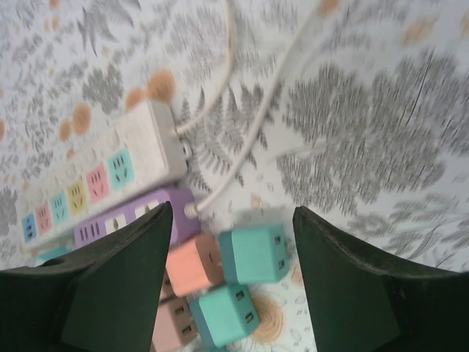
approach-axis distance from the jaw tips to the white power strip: 106 mm
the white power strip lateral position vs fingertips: 94 mm to the left
